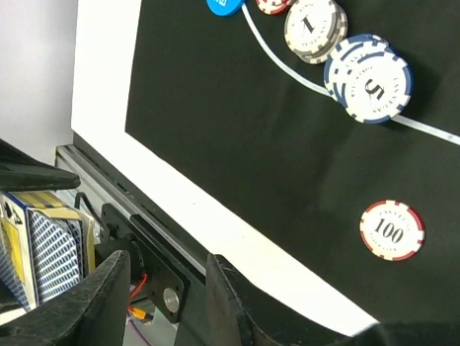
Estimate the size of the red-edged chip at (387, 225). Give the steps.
Physical span ~ 4.0 cm
Endpoints: (369, 207), (415, 253)
Apparent span = sqrt((415 - 369)**2 + (253 - 207)**2) = 65 px
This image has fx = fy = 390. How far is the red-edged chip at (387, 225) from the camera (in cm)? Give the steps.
Distance = focal length * physical span / apparent span = 390 * 4.0 / 65 = 24.0 cm
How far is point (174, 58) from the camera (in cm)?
40.1
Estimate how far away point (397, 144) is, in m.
0.241
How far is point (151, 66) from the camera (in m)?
0.435
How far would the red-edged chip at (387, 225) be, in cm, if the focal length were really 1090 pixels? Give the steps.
Distance = focal length * physical span / apparent span = 1090 * 4.0 / 65 = 67.1 cm
